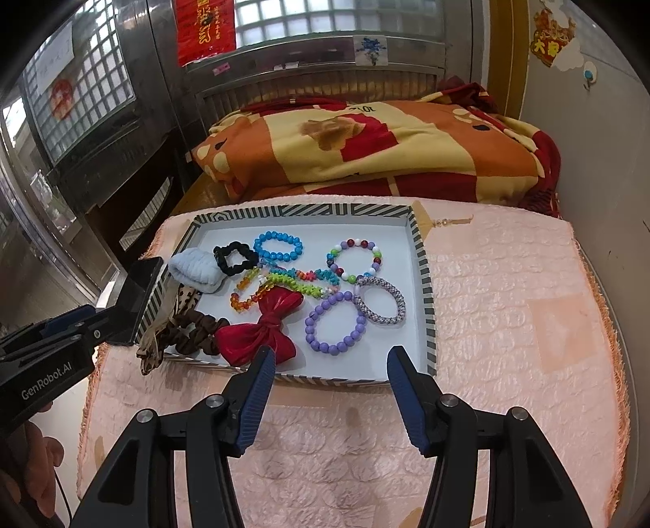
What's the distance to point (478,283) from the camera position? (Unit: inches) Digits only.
10.9
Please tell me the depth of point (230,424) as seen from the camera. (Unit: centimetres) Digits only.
6.5
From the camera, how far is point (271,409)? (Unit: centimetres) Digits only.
21.5
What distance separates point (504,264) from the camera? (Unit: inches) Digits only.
11.3
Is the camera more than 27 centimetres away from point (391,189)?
Yes
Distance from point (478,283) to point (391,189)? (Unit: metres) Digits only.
0.192
